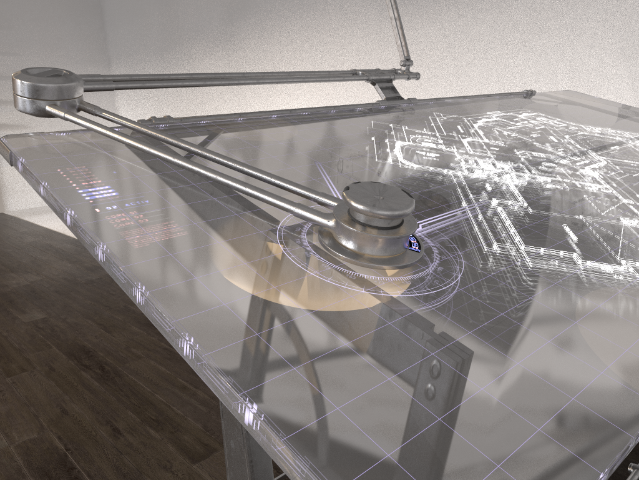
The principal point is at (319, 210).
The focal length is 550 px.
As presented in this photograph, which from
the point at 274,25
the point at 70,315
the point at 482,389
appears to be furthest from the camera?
the point at 274,25

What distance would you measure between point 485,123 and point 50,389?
5.70 ft

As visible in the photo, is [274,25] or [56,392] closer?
[56,392]

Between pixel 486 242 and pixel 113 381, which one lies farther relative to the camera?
pixel 113 381

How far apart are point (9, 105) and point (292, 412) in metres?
7.26

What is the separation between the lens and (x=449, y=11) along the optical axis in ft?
11.1

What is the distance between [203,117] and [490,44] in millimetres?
2551

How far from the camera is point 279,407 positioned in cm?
44

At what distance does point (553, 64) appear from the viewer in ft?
9.79

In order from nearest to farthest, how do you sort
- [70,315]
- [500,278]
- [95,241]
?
[95,241] → [500,278] → [70,315]

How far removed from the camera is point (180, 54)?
5.88m

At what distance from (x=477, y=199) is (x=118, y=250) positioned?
1.92ft

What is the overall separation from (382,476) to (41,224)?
19.4 feet

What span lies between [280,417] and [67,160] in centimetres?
59

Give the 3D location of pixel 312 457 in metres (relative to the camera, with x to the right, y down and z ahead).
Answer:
(0.00, 0.18, 0.40)

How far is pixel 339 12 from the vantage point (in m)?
4.07

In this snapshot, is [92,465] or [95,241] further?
[92,465]

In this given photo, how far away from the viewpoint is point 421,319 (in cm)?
58

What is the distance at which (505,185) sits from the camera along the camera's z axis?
102 cm

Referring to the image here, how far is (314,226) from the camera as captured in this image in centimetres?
75

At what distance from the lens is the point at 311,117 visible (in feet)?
4.15

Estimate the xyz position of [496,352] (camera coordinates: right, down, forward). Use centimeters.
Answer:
(18, 14, 55)

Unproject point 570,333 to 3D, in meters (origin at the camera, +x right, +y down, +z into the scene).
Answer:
(0.27, 0.13, 0.60)
